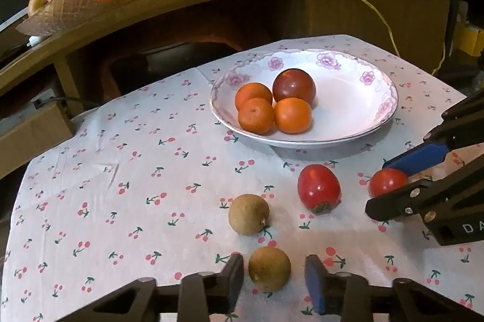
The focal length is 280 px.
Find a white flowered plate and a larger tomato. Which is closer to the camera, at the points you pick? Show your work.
White flowered plate: pixel (350, 125), depth ≈ 24.7 cm
Larger tomato: pixel (318, 187), depth ≈ 17.9 cm
Comparison: 17.9 < 24.7
Closer to the camera: larger tomato
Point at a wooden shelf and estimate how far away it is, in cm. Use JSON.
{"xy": [161, 3], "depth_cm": 26.9}
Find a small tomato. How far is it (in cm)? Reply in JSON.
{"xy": [387, 181], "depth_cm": 17.6}
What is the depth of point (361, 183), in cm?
20.8
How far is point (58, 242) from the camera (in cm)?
18.4
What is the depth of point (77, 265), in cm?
17.0
